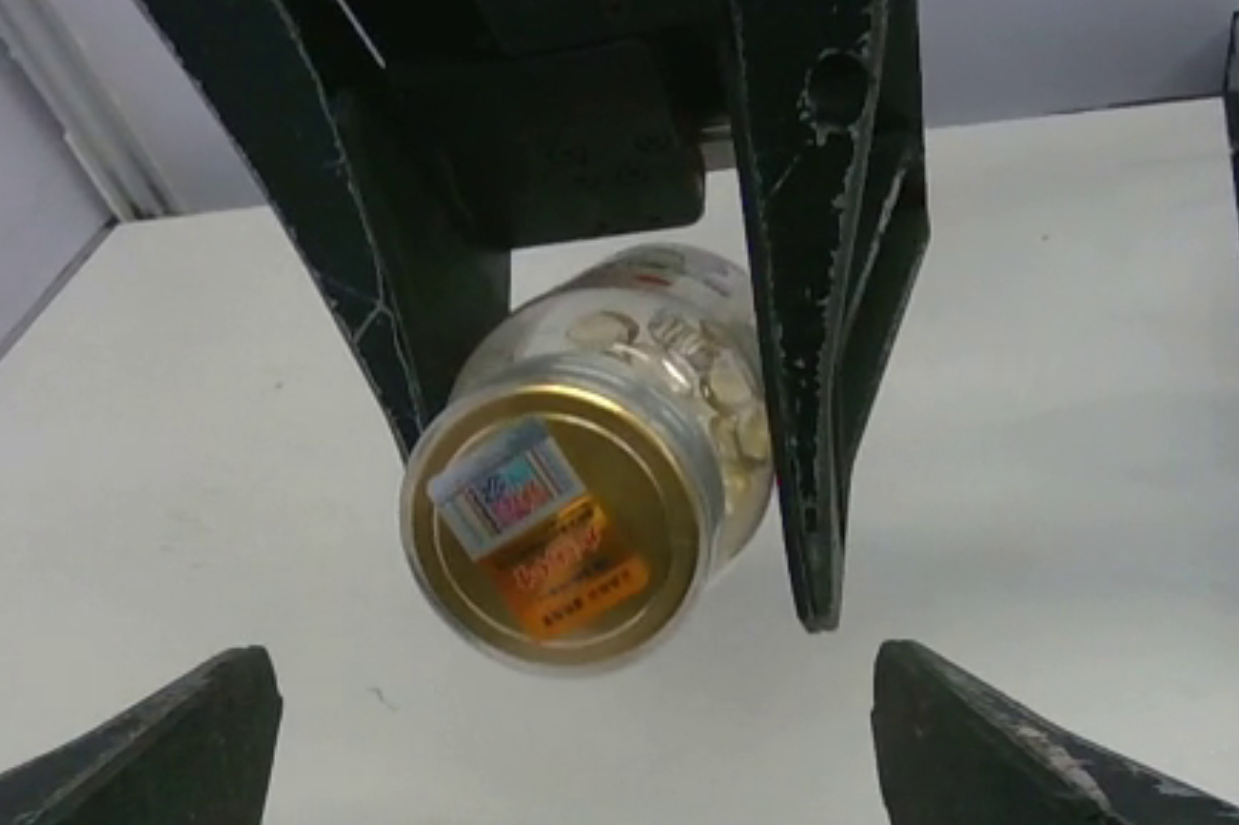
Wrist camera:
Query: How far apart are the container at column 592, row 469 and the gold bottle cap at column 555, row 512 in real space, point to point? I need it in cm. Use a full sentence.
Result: A straight line from the container at column 592, row 469 to the gold bottle cap at column 555, row 512 would be 0.7 cm long.
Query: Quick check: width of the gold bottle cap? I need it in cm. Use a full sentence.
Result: To fit around the gold bottle cap, the fingers should spread 3.8 cm.
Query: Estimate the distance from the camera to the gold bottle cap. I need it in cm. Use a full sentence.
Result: Seen from the camera, the gold bottle cap lies at a depth of 13.6 cm.
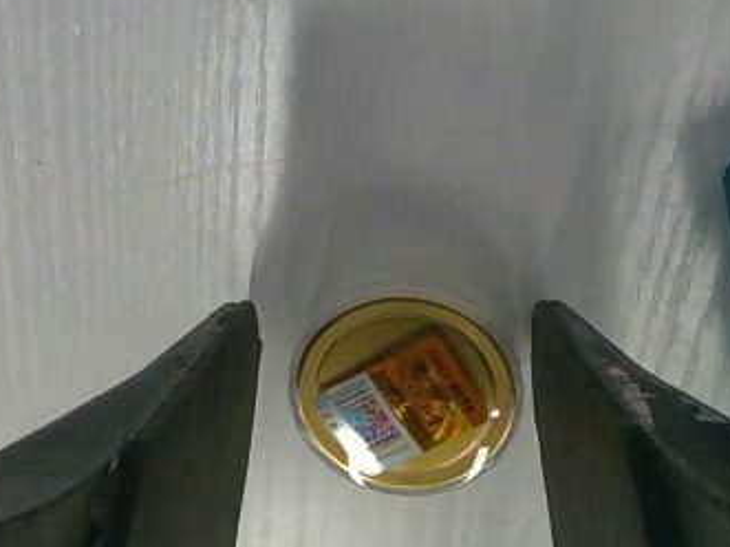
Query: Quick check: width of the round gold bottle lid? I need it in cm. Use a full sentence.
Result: To fit around the round gold bottle lid, the fingers should spread 3.6 cm.
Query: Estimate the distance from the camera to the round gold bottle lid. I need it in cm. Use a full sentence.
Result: Seen from the camera, the round gold bottle lid lies at a depth of 14.0 cm.
